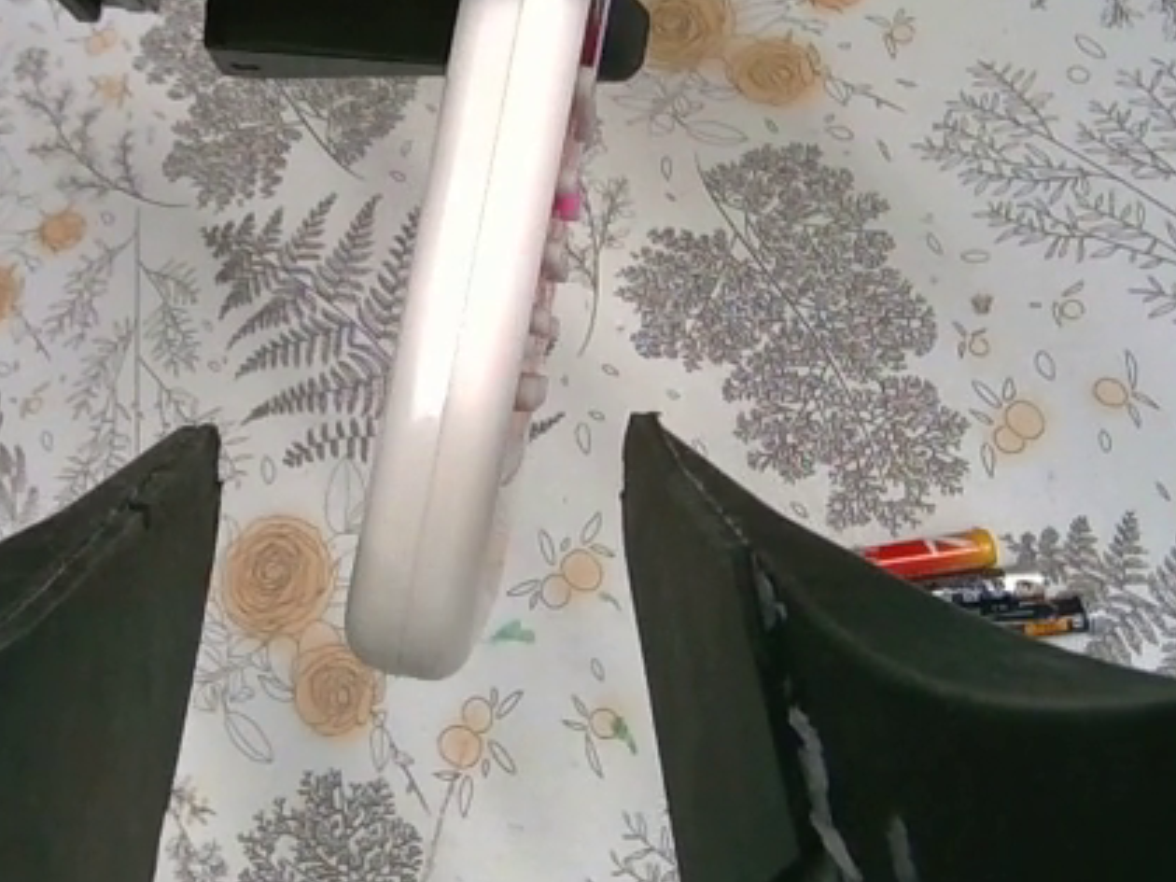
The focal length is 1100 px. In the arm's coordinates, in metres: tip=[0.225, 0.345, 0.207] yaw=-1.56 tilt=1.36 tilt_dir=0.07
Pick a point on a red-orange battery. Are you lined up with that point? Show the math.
Red-orange battery: at (953, 553)
Spot straight below the gripper: (419, 453)
Offset right in the image ≈ 0.094 m
Offset up in the image ≈ 0.026 m (as if seen from straight overhead; perspective puts the point's pixel below the landing spot)
Image right, in the arm's axes = (cos(yaw), sin(yaw)) = (cos(-1.56), sin(-1.56)) = (0.011, -1.000)
Image up, in the arm's axes = (-sin(yaw), cos(yaw)) = (1.000, 0.011)
Move = offset right * image right + offset up * image up = 0.094 * (0.011, -1.000) + 0.026 * (1.000, 0.011) = (0.027, -0.094) m
New position = tip + move = (0.225, 0.345) + (0.027, -0.094) = (0.252, 0.251) m
Length of the move = sqrt(0.027^2 + (-0.094)^2) = 0.098 m
Lined up (within 0.02 m)? 0.098 >= 0.02, so no
